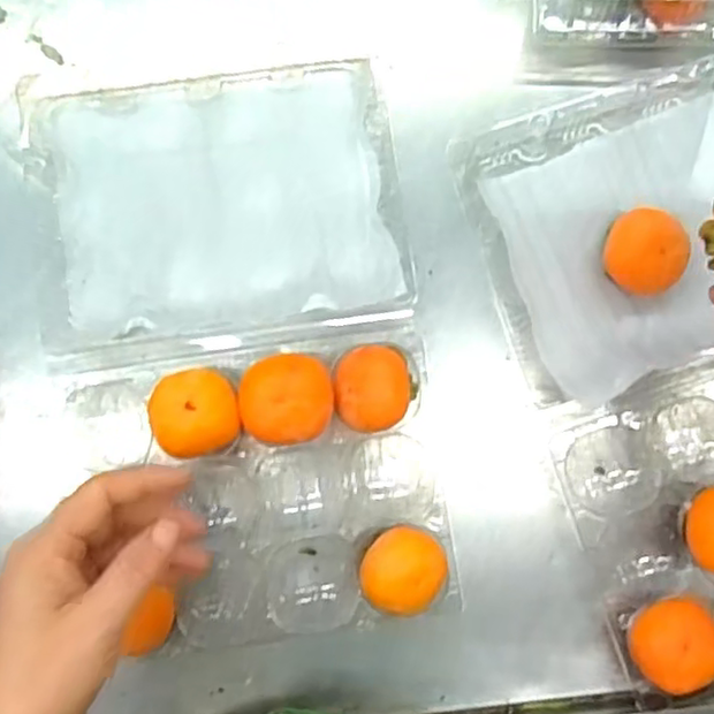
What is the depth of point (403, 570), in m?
0.420
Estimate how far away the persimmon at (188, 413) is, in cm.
44.1
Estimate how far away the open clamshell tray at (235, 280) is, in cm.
44.4
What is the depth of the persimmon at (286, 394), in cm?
44.1
